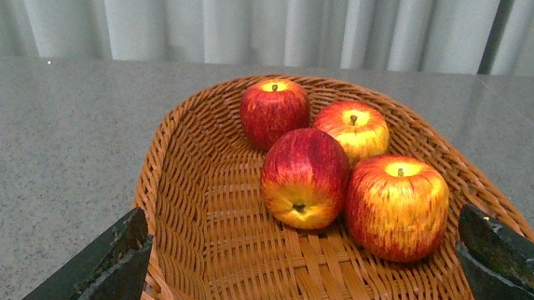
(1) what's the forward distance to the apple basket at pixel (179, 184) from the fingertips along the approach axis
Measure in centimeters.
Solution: Counting only the direction the gripper points, the apple basket at pixel (179, 184) is ahead of the jaw tips by 15.6 centimeters.
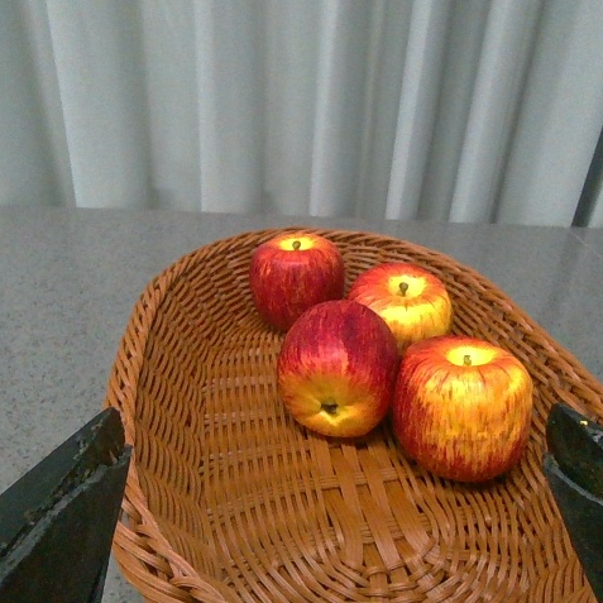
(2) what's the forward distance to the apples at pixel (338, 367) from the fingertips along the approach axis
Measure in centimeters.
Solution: Counting only the direction the gripper points, the apples at pixel (338, 367) is ahead of the jaw tips by 13.0 centimeters.
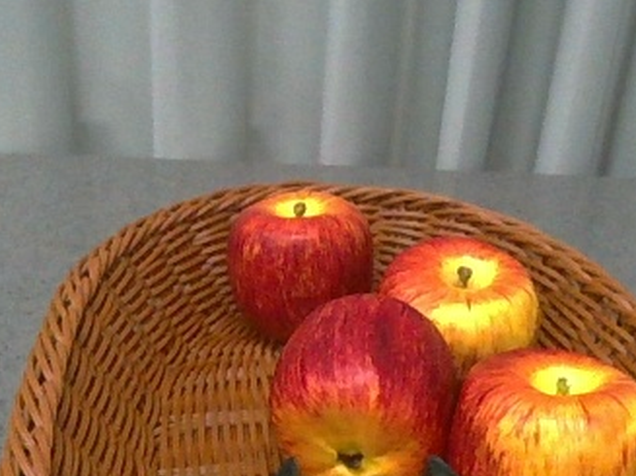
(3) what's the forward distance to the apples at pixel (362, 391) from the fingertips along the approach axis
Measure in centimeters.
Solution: Counting only the direction the gripper points, the apples at pixel (362, 391) is ahead of the jaw tips by 13.0 centimeters.
